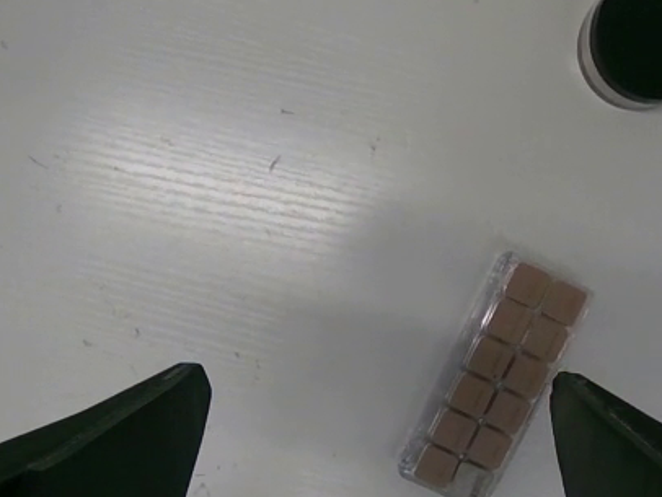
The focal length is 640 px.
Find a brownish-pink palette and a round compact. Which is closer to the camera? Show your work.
Brownish-pink palette: at (457, 455), depth: about 33.2 cm
Round compact: at (653, 35), depth: about 29.6 cm
Compare the depths: 29.6 < 33.2
Closer: round compact
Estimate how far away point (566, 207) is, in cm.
32.9
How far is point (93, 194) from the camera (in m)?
0.317
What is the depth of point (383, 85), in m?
0.318
